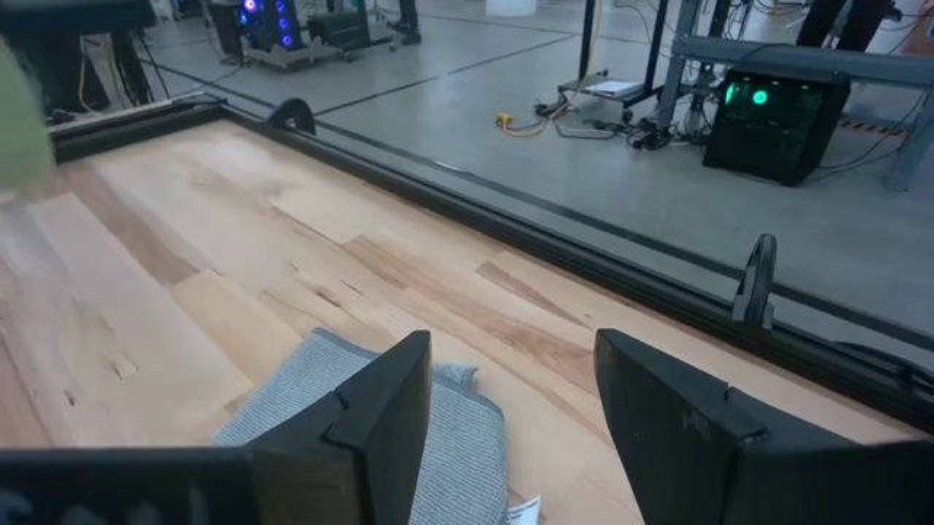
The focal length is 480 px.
Before approaching the black metal frame rail, the arm must first move 22 cm right and 10 cm down.
The sideways and vertical offset from the gripper's axis to the grey cloth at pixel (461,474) is 1 cm left and 12 cm down.
The gripper's remaining advance to be level with the black metal frame rail is 14 cm.
Counting only the direction the gripper points, the grey cloth is ahead of the jaw tips by 9 cm.
